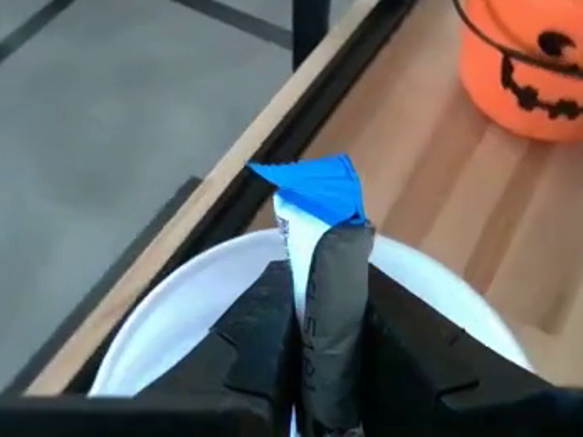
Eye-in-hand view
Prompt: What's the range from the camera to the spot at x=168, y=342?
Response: 21.5 centimetres.

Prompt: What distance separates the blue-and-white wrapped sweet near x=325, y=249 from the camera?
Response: 8.1 centimetres.

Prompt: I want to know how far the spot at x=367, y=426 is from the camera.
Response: 8.9 centimetres.

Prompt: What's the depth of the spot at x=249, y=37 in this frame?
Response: 166.4 centimetres.

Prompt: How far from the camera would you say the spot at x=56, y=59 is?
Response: 165.1 centimetres.

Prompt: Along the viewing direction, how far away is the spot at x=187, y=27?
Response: 170.0 centimetres.

